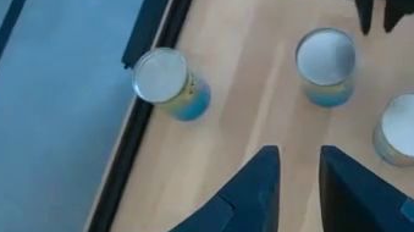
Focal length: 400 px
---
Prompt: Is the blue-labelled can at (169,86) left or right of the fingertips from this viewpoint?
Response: left

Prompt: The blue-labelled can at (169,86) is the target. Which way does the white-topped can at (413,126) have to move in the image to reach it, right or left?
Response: left

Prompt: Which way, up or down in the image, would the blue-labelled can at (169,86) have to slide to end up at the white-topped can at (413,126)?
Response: down

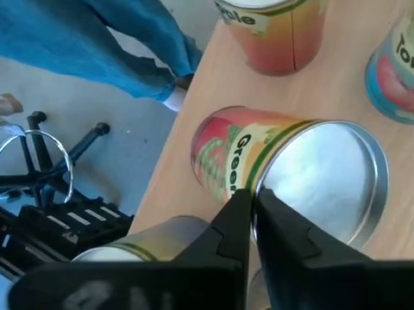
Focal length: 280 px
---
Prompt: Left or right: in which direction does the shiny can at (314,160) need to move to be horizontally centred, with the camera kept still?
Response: left

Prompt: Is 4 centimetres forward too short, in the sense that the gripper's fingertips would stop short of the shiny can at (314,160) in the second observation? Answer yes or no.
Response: no

